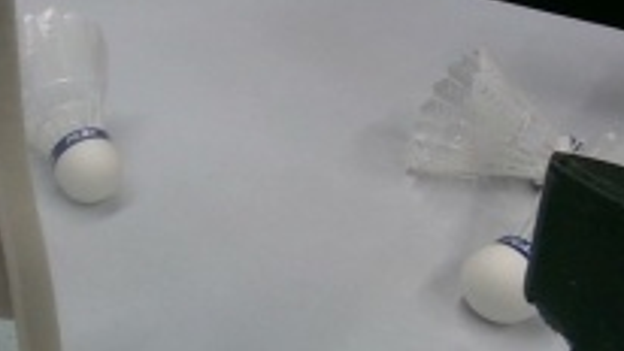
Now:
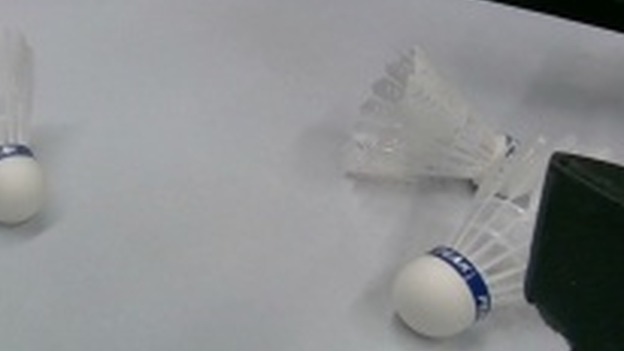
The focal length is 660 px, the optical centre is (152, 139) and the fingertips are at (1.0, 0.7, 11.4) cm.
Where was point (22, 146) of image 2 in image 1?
[100, 130]
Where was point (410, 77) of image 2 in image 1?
[475, 75]
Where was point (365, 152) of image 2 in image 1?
[426, 150]
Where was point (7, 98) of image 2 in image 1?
[85, 85]
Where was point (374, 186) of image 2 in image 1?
[435, 182]
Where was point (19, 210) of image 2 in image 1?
[96, 191]
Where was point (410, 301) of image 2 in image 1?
[476, 288]
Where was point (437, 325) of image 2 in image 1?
[504, 311]
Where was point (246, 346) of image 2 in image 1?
[317, 323]
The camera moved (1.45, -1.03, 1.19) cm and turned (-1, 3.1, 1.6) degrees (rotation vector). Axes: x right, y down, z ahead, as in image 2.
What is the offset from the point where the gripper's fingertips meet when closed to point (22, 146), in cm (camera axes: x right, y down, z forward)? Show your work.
Same point in image 1: (100, 130)
Lens distortion: small
Without the rotation = (100, 130) rotated by (1, -3.1, -1.6) degrees = (63, 120)
Disparity in x = 63 − 22 = 41 px
Pixels from centre = 63 − 152 = -89 px
Depth = (focal length × move right − pixels from centre × move ahead) / disparity = (660 × 1.45 − (-89) × 1.19) / 41 = (957 − (-105.91)) / 41 = 1062.91 / 41 = 25.9 cm
Right of the camera = (x − centre x) × depth / focal length = (22 − 152) × 25.9 / 660 = -5.1 cm
Down from the camera = (y − centre y) × depth / focal length = (146 − 139) × 25.9 / 660 = 0.3 cm
Offset = (right, down, depth) − fingertips = (-5.1, 0.3, 25.9) − (1.0, 0.7, 11.4) = (-6.1, -0.4, 14.5) cm
If I closed now, would that point be between the fingertips? no
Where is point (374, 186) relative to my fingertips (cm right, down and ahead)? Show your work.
Same point in image 1: (435, 182)
Lens distortion: small
Without the rotation = (435, 182) rotated by (1, -3.1, -1.6) degrees = (394, 162)
Disparity in y = 162 − 186 = -24 px
Pixels from centre = 162 − 139 = 23 px
Depth = (focal length × move down − pixels from centre × move ahead) / disparity = (660 × (-1.03) − 23 × 1.19) / (-24) = (-679.8 − 27.37) / (-24) = -707.17 / (-24) = 29.5 cm
Right of the camera = (x − centre x) × depth / focal length = (374 − 152) × 29.5 / 660 = 9.9 cm
Down from the camera = (y − centre y) × depth / focal length = (186 − 139) × 29.5 / 660 = 2.1 cm
Offset = (right, down, depth) − fingertips = (9.9, 2.1, 29.5) − (1.0, 0.7, 11.4) = (8.9, 1.4, 18.1) cm
If I closed now, would that point be between the fingertips? no
